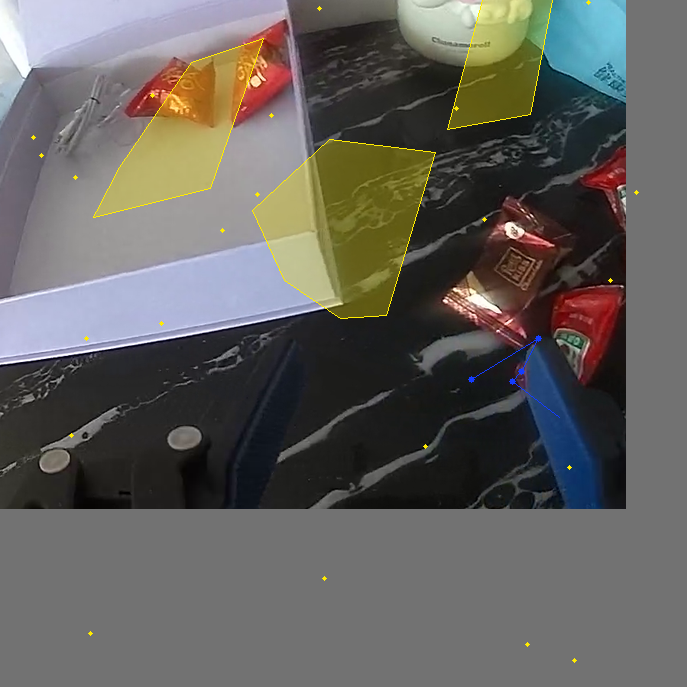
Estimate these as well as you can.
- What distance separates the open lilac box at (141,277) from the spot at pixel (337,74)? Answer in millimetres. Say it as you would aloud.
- Two hundred fourteen millimetres
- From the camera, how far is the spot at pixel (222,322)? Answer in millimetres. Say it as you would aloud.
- Two hundred twenty-six millimetres
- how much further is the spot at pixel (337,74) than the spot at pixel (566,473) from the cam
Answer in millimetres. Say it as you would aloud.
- Two hundred forty-eight millimetres
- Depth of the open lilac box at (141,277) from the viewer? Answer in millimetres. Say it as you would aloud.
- One hundred eighty-seven millimetres
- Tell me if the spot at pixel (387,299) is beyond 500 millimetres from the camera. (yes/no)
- No
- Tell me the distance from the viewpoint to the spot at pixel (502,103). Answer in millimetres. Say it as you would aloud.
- Two hundred eighty-three millimetres
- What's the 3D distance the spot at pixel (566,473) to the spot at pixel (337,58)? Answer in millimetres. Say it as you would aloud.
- Three hundred twenty-four millimetres
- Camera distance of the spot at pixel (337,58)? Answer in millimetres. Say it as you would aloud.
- Three hundred thirty-five millimetres
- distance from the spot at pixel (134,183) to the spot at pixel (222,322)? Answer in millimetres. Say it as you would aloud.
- One hundred twenty-nine millimetres
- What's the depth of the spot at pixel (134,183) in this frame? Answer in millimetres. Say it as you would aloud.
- Two hundred ninety-five millimetres
